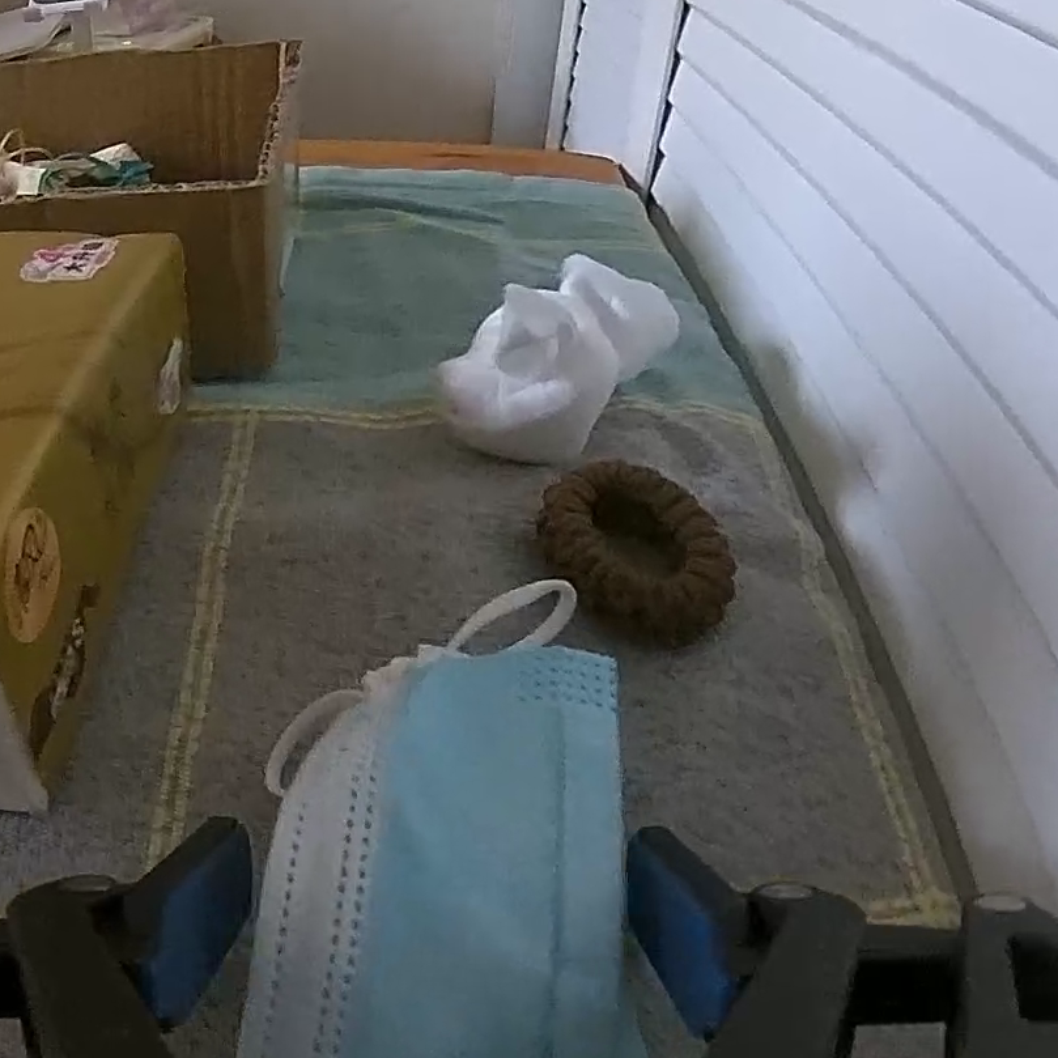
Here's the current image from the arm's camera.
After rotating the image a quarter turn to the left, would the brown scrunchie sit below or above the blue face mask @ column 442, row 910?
above
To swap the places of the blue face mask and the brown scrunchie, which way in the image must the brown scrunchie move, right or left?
left
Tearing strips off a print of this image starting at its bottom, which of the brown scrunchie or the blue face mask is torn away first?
the blue face mask
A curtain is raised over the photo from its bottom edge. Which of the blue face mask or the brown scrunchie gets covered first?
the blue face mask
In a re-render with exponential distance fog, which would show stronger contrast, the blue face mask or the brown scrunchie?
the blue face mask
